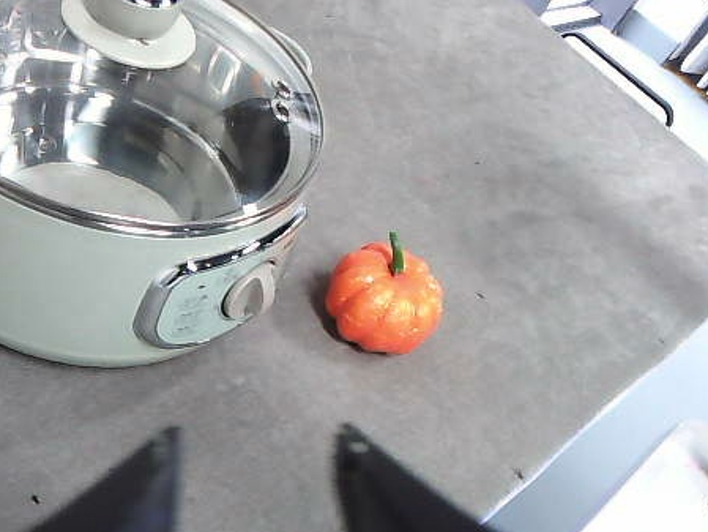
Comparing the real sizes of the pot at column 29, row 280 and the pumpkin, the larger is the pot.
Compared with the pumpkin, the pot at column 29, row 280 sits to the left in the photo.
